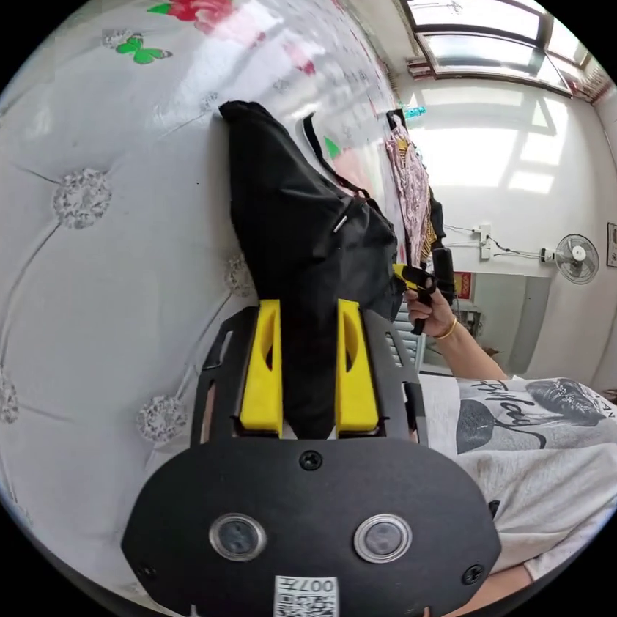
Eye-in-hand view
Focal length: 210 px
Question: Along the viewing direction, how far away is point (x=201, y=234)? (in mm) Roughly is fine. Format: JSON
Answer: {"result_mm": 160}

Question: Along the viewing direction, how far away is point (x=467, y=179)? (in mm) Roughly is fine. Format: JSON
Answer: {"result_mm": 1717}

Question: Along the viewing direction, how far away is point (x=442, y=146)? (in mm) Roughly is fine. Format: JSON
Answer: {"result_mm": 1680}

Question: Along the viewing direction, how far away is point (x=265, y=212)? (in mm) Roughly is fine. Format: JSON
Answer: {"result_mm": 170}

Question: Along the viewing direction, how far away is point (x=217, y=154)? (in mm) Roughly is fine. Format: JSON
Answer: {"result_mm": 155}

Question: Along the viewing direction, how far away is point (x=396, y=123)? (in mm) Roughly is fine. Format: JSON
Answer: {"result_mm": 939}

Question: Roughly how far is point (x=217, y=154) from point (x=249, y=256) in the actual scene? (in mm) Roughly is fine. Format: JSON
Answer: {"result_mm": 109}

